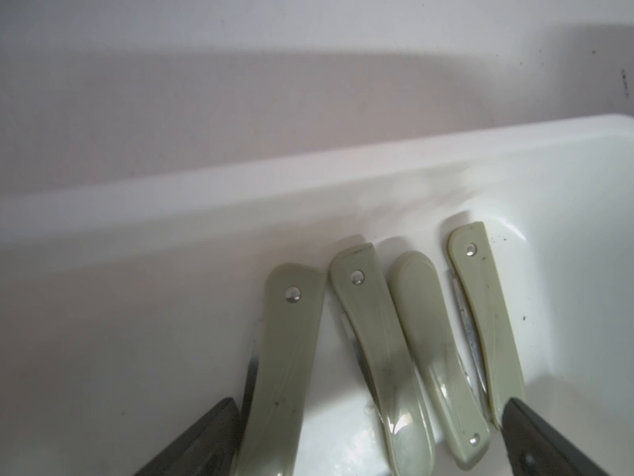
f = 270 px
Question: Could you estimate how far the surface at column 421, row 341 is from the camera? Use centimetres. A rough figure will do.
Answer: 11 centimetres.

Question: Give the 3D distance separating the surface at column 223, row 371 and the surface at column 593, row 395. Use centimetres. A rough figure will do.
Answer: 19 centimetres.

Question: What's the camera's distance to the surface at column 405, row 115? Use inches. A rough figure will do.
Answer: 5 inches.

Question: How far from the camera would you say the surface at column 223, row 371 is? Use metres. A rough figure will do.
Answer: 0.10 metres.

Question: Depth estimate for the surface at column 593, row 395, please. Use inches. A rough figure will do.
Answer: 5 inches.

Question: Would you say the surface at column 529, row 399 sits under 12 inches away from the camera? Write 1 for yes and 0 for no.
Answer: 1

